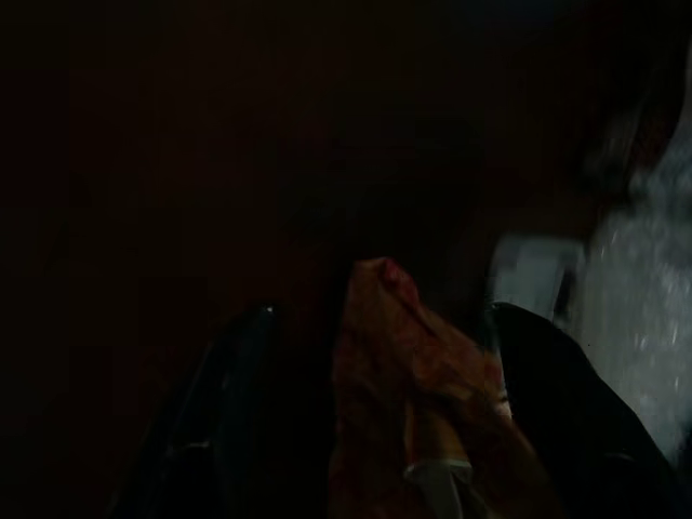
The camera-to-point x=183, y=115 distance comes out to 9.4 centimeters.
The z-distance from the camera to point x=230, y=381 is 8.0 centimeters.
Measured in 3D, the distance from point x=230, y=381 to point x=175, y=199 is 4.4 centimeters.
